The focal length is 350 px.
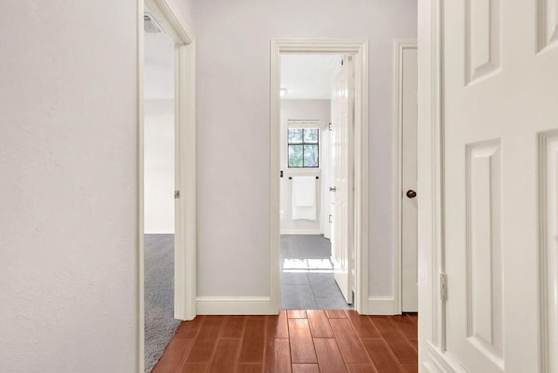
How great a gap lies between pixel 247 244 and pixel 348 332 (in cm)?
93

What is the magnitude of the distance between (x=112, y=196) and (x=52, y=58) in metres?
0.53

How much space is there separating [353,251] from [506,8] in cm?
232

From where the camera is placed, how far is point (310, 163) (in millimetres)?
6516

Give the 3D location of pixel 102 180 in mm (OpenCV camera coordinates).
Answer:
(-610, -19, 1216)

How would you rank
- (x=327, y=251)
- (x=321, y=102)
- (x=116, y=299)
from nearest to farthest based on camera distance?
(x=116, y=299)
(x=327, y=251)
(x=321, y=102)

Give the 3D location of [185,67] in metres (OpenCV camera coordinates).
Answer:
(-0.67, -0.85, 2.53)

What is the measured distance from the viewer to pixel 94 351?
1166 mm

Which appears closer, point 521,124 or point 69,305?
point 521,124

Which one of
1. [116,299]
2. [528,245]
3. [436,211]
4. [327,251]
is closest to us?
[528,245]

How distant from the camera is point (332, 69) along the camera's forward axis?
4114 millimetres

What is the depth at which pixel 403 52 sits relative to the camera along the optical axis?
2677 millimetres

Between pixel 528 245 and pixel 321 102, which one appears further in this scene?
pixel 321 102

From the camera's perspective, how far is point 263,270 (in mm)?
2690

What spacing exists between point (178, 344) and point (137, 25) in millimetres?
1788

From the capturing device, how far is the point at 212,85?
265cm

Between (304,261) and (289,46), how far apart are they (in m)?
2.62

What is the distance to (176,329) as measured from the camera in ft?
7.83

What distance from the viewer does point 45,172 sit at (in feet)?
2.98

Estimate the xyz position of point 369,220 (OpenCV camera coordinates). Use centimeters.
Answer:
(69, 26, 270)

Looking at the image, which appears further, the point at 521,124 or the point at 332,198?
the point at 332,198

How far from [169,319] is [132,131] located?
159cm

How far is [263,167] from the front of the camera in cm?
268
